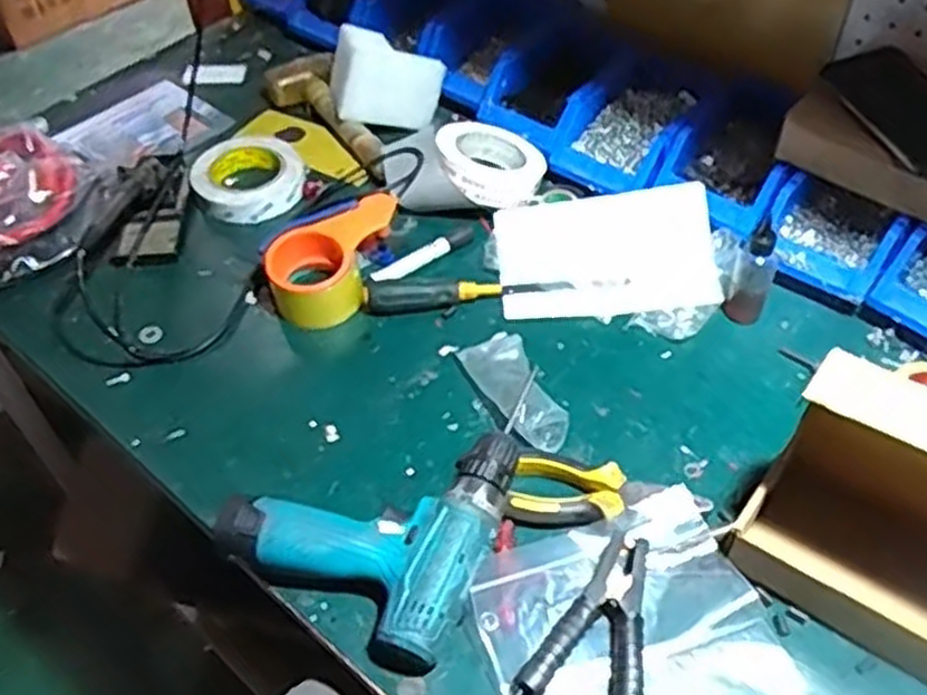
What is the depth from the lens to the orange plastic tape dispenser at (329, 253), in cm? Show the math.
Edge pixels: (261, 270), (396, 211)
Physical span across the view ≈ 14.2 cm
Span in pixels = √((396 − 261)² + (270 − 211)²) = 147 px
Focal length ≈ 860 px
Depth = focal length × physical span ÷ span in pixels = 860 × 14.2 ÷ 147 = 83.1 cm
